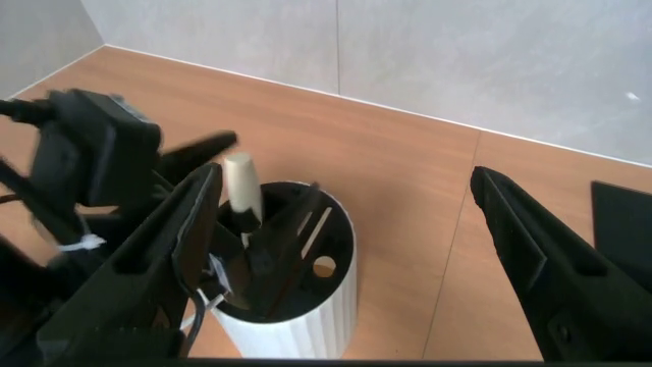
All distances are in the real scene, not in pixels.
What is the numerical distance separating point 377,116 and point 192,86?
18.01 inches

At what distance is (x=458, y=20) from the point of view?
0.49 meters

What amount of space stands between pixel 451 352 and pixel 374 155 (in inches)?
13.18

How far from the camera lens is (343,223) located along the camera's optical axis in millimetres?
362

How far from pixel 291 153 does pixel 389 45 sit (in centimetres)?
25.6

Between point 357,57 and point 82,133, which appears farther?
point 357,57

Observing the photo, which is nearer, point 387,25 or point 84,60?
point 387,25

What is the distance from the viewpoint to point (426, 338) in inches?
15.44

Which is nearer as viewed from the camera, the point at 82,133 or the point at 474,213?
the point at 82,133

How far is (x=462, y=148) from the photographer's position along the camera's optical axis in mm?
592

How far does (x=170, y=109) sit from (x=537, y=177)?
745mm

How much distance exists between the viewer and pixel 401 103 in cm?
64.4

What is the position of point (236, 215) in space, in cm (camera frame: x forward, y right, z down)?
(28.4, -7.5, 2.8)

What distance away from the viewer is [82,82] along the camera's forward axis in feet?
2.97

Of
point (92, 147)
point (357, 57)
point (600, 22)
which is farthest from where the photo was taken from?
point (357, 57)

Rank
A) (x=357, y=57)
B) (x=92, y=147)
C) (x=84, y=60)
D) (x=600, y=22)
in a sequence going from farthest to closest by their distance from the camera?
(x=84, y=60)
(x=357, y=57)
(x=600, y=22)
(x=92, y=147)

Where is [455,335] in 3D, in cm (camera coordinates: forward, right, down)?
(39.1, 15.4, 18.1)

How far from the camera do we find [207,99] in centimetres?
75.5

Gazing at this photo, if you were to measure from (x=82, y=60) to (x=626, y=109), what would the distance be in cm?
121.9

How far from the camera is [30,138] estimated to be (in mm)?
741

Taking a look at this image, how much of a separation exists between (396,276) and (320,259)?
154 millimetres

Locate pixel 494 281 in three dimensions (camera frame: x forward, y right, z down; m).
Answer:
(0.428, 0.219, 0.129)

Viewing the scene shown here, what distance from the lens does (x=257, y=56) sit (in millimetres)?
722
